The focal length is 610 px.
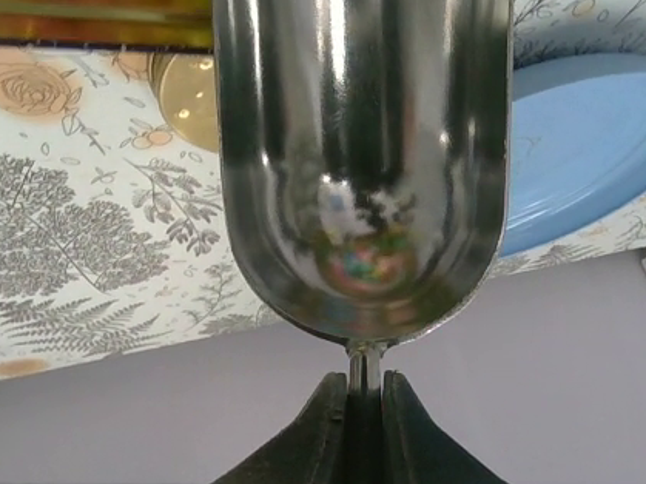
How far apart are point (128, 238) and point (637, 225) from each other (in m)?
0.424

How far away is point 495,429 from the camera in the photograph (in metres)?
0.552

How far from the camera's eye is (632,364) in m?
0.588

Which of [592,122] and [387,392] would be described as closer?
[387,392]

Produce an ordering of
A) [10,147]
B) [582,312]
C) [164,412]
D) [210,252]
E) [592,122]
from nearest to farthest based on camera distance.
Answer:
[10,147], [592,122], [210,252], [164,412], [582,312]

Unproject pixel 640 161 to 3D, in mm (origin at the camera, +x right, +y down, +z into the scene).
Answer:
(188, -48, 348)

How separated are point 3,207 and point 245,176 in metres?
0.193

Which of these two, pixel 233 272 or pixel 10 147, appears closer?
pixel 10 147

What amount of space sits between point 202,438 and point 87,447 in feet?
0.318

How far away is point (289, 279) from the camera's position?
12.8 cm

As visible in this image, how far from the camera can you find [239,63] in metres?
0.126

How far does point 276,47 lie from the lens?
0.409 feet

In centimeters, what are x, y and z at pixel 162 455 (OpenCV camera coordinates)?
(-13.9, 18.5, 52.2)

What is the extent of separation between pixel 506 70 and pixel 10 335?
392 mm

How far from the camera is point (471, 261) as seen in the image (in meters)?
0.126

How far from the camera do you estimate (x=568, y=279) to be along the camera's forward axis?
617 mm

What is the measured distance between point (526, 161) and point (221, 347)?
0.334 meters

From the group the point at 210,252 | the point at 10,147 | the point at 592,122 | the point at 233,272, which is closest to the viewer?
the point at 10,147

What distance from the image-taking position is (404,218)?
4.98 inches

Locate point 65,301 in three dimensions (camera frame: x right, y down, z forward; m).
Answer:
(-0.159, 0.037, 0.385)

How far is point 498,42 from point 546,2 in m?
0.130

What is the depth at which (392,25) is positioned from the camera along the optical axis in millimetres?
123

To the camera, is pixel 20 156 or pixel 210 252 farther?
pixel 210 252
